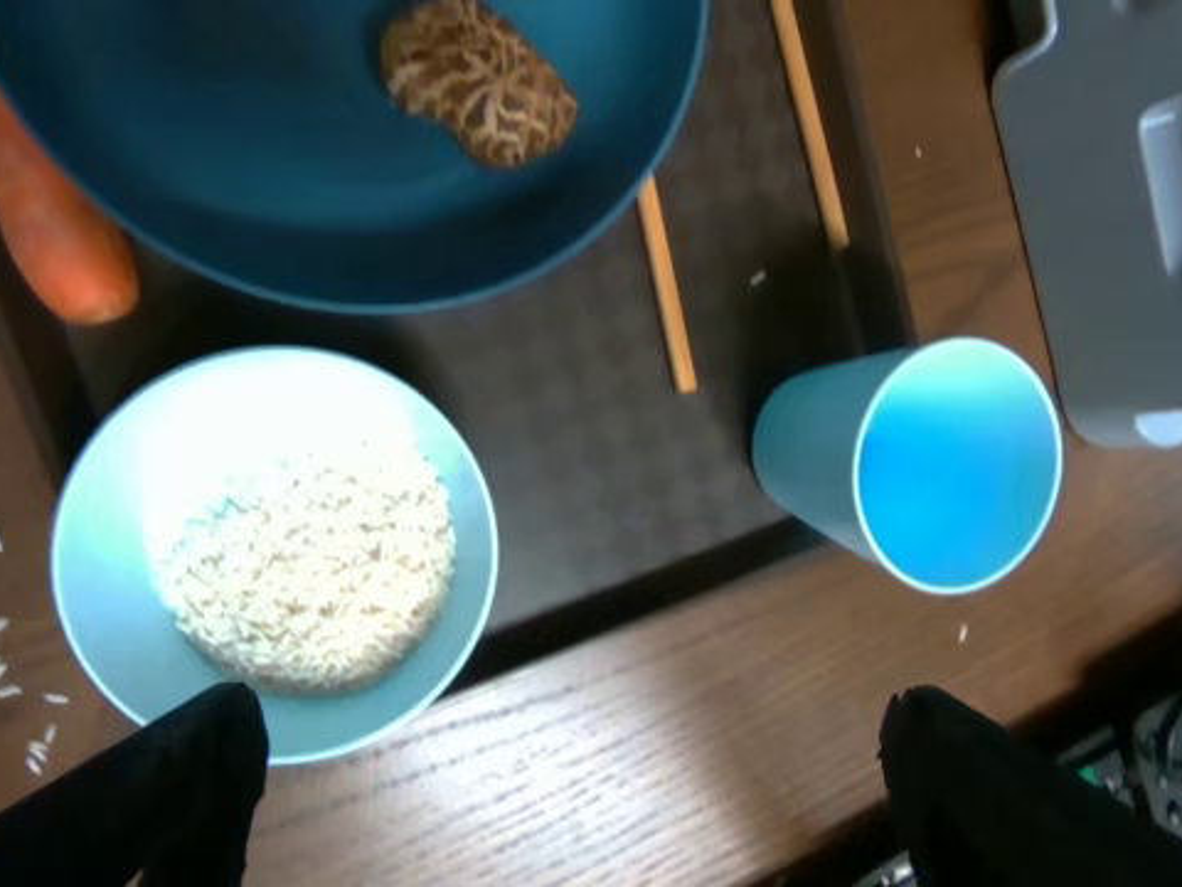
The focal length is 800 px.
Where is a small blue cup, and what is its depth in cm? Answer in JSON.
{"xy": [909, 464], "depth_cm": 29.2}
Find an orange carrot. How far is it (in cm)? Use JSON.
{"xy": [48, 222], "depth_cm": 21.7}
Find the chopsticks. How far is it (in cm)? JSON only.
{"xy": [668, 311], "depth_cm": 29.5}
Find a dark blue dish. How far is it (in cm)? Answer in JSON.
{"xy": [281, 171], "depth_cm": 25.6}
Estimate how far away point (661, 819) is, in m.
0.32
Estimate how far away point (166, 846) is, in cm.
7.5
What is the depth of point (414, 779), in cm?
29.1
